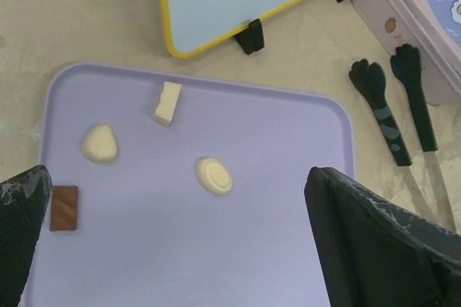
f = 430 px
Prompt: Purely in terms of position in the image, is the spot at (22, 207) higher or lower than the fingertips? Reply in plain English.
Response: In the image, the spot at (22, 207) appears lower than the fingertips.

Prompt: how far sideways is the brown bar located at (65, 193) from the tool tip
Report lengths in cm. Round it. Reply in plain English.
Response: For the brown bar located at (65, 193): 10 cm to the left.

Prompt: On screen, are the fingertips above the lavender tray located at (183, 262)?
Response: Yes.

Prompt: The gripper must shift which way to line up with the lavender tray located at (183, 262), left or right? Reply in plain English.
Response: From what I can see, left.

